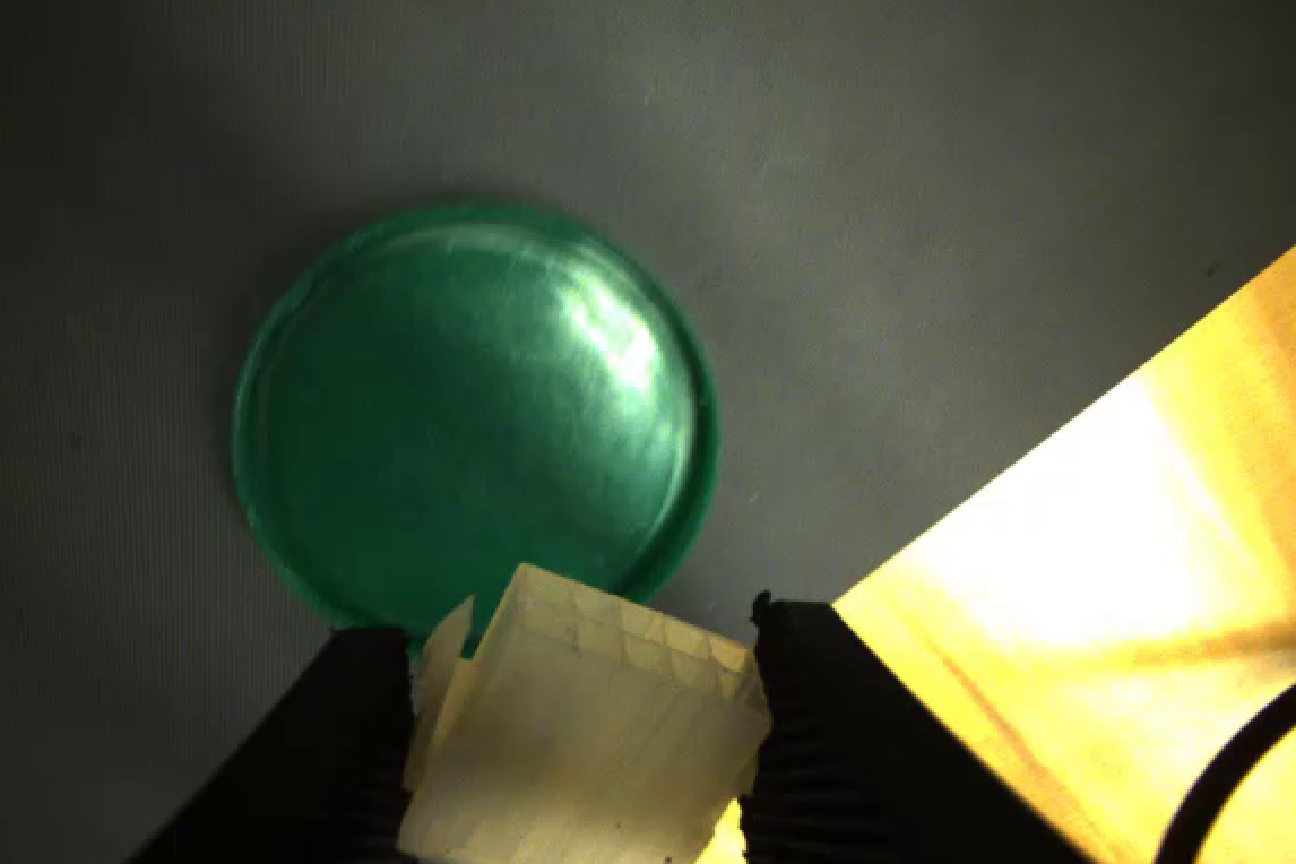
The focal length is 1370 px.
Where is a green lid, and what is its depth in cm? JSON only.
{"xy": [473, 399], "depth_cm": 19.6}
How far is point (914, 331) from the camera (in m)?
0.206
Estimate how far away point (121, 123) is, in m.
0.180
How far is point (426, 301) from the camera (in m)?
0.191
